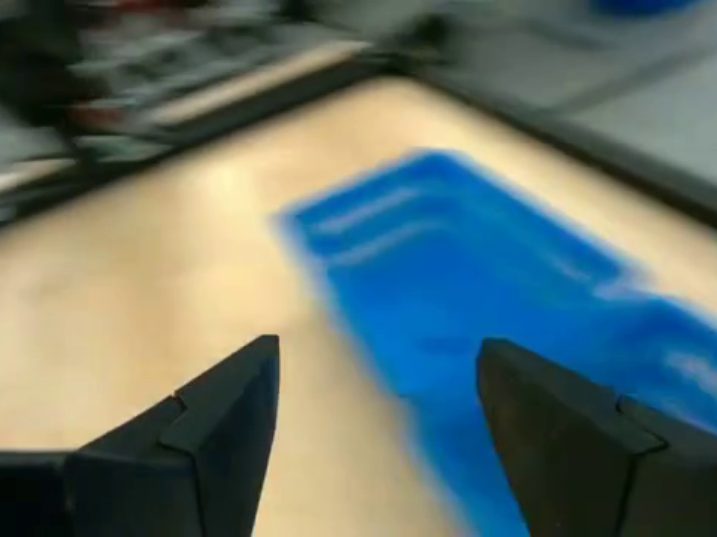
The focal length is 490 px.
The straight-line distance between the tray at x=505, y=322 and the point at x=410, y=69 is 38 cm.
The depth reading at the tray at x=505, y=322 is 26 cm.
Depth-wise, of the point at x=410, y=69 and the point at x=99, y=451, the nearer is the point at x=99, y=451.
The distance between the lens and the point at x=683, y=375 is 19 cm.
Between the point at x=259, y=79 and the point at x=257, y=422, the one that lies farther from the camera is the point at x=259, y=79.
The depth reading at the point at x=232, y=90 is 60 cm.
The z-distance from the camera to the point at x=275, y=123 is 54 cm.
